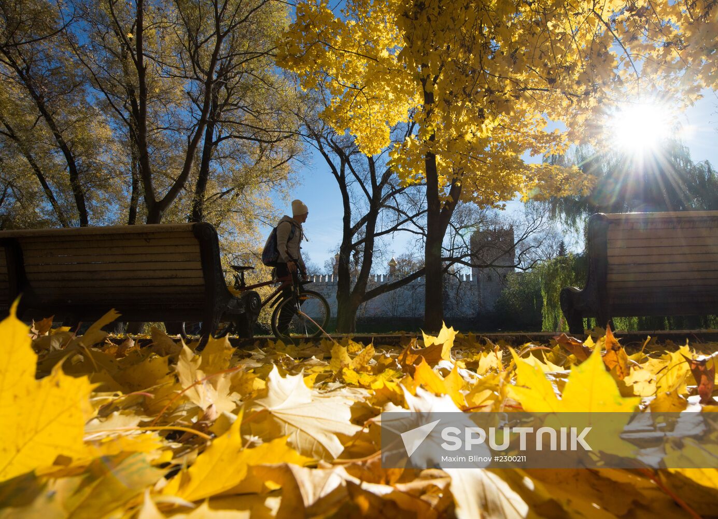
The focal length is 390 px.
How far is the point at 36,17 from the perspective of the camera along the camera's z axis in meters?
12.0

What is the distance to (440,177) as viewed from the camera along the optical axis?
8.97 meters

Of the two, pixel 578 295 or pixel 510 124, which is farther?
pixel 510 124

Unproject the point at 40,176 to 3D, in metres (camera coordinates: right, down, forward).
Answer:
(-11.11, -2.88, 13.45)

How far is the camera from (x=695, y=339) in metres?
2.71

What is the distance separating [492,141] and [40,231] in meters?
7.63

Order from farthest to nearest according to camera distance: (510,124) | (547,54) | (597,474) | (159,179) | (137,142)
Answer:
1. (159,179)
2. (137,142)
3. (510,124)
4. (547,54)
5. (597,474)

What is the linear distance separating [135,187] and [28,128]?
3.68 metres

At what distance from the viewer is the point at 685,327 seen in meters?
12.1

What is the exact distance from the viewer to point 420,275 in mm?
14250

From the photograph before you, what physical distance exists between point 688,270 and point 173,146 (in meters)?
17.0

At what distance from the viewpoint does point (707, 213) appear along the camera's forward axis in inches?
116

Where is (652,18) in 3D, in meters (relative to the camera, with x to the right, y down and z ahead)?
(2.96, -2.42, 3.89)

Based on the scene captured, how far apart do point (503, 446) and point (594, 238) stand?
10.1 feet

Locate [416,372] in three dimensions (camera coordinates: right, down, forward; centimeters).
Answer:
(10, 21, 70)

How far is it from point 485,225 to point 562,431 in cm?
1730

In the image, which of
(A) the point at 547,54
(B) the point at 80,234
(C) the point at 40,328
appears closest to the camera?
(C) the point at 40,328

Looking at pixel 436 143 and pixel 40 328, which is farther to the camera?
pixel 436 143

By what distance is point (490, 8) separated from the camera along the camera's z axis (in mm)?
3277

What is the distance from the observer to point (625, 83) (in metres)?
4.83

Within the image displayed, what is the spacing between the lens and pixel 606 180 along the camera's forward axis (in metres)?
15.9

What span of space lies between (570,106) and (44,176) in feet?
53.4

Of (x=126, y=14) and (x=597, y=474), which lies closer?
(x=597, y=474)
